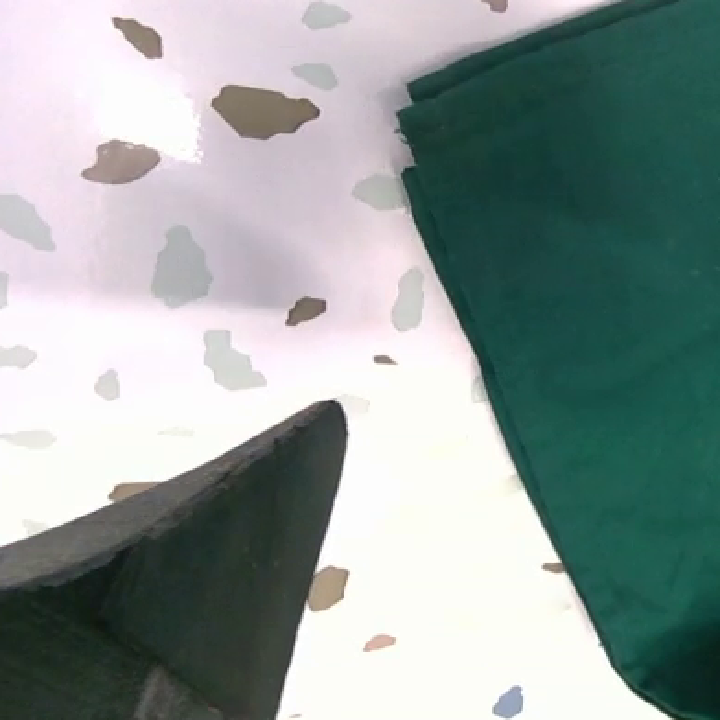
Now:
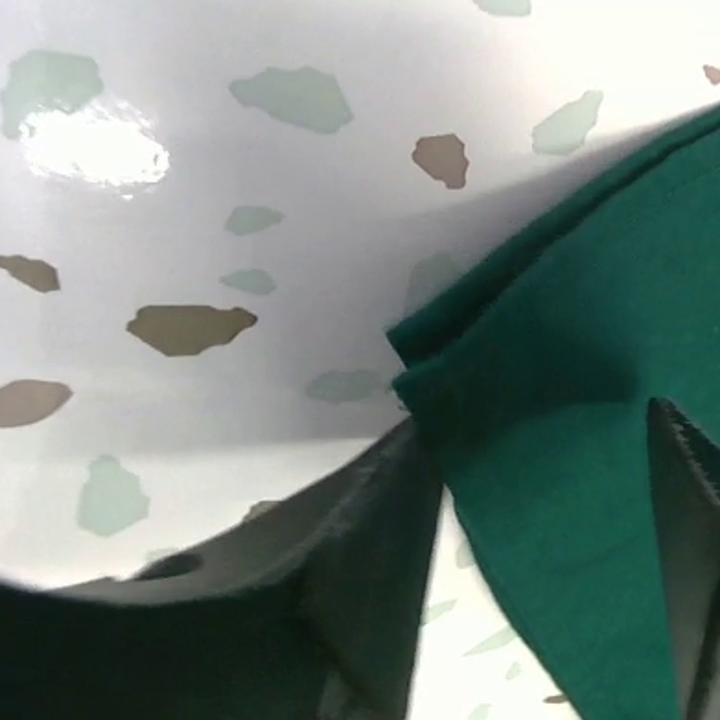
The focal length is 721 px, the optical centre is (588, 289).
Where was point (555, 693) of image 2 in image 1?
[553, 559]
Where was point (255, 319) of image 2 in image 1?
[317, 112]
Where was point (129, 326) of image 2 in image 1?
[213, 102]
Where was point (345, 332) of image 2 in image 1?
[392, 137]
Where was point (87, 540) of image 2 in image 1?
[156, 309]
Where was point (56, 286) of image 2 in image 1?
[159, 54]
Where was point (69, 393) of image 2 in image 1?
[157, 159]
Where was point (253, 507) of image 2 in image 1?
[298, 302]
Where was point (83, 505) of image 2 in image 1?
[157, 273]
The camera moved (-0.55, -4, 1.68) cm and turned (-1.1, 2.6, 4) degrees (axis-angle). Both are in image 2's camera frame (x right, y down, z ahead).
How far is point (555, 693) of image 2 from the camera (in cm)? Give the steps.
In image 1: (553, 559)
Lens distortion: small
Without the rotation = (553, 559) rotated by (1.1, -2.6, -4) degrees = (539, 547)
Disparity in y = 547 − 693 = -146 px
Pixels from centre = 547 − 289 = 258 px
Depth = (focal length × move down − pixels from centre × move ahead) / disparity = (721 × (-4) − 258 × 1.68) / (-146) = (-2884 − 433.44) / (-146) = -3317.44 / (-146) = 22.7 cm
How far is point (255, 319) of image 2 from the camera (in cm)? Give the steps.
In image 1: (317, 112)
Lens distortion: small
Without the rotation = (317, 112) rotated by (1.1, -2.6, -4) degrees = (265, 115)
Disparity in y = 115 − 319 = -204 px
Pixels from centre = 115 − 289 = -174 px
Depth = (focal length × move down − pixels from centre × move ahead) / disparity = (721 × (-4) − (-174) × 1.68) / (-204) = (-2884 − (-292.32)) / (-204) = -2591.68 / (-204) = 12.7 cm
